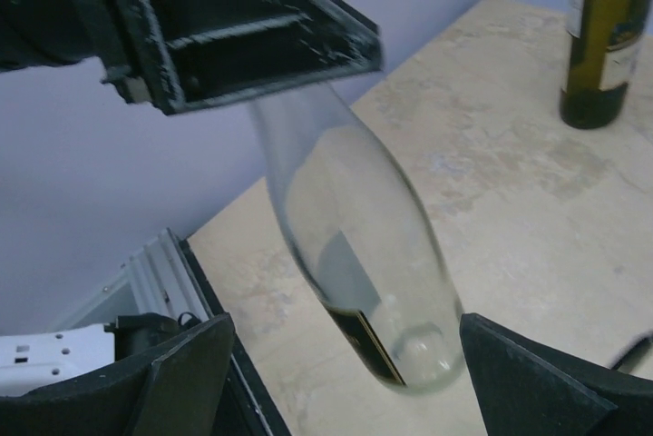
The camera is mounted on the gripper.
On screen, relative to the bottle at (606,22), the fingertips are lower.
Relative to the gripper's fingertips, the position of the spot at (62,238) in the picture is higher.
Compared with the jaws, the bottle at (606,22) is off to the right.
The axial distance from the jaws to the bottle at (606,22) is 33 centimetres.
